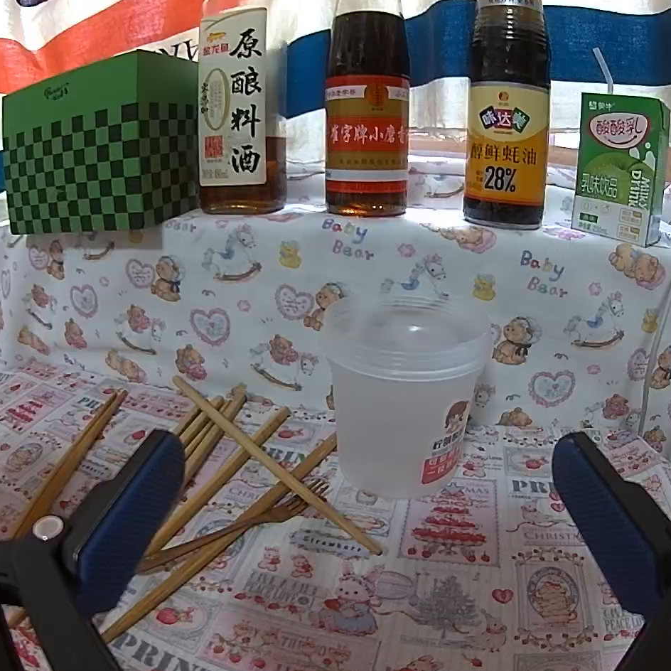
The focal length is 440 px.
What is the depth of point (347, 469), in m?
0.254
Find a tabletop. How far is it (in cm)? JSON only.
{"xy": [514, 645], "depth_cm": 14.2}
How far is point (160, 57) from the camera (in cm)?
25.4
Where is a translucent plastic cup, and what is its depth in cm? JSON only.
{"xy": [405, 396], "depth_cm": 20.8}
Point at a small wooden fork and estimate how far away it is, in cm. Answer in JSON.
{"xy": [283, 510], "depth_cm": 22.5}
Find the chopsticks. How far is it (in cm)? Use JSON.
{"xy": [229, 468], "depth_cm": 25.3}
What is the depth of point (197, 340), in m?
0.328
